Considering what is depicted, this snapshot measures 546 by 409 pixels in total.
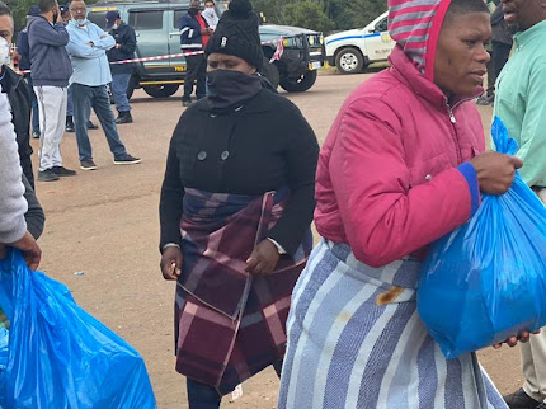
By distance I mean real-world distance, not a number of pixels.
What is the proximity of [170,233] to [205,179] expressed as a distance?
0.31 m

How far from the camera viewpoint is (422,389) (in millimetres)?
2978

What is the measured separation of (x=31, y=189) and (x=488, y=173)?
1994mm

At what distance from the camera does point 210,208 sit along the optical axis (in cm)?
463

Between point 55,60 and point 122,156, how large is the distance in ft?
5.45

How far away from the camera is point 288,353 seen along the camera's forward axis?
3.13m

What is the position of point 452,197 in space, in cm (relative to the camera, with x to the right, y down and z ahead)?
(45, -2, 279)

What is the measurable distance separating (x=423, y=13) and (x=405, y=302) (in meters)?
0.78

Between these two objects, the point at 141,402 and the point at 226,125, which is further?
the point at 226,125

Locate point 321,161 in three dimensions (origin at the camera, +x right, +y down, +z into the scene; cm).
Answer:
(14, -12, 310)

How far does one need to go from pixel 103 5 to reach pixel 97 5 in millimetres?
139

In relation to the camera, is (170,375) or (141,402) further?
(170,375)

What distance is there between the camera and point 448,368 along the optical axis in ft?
9.92

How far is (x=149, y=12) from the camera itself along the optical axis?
22938 millimetres

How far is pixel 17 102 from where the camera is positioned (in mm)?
4746

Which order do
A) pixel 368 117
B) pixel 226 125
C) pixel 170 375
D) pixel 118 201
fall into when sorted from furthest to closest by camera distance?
1. pixel 118 201
2. pixel 170 375
3. pixel 226 125
4. pixel 368 117

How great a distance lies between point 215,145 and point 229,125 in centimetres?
11

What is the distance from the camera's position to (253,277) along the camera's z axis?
182 inches

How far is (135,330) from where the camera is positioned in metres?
7.37

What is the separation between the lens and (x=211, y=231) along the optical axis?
4644 millimetres

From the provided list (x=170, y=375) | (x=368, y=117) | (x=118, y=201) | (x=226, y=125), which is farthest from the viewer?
(x=118, y=201)

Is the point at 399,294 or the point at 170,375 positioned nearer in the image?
the point at 399,294

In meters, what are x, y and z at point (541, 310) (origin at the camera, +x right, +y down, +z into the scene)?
(0.69, 0.27, 2.84)
